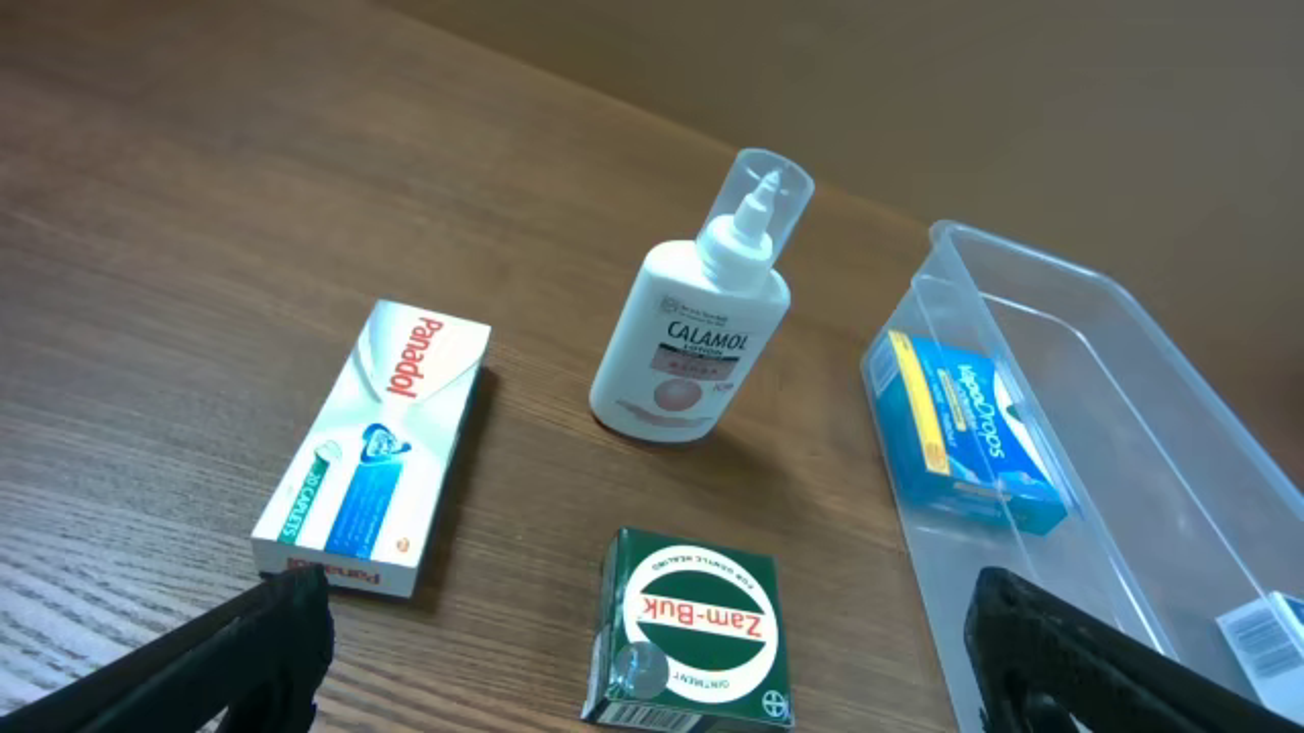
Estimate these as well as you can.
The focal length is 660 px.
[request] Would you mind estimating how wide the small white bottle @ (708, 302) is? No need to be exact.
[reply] 60 millimetres
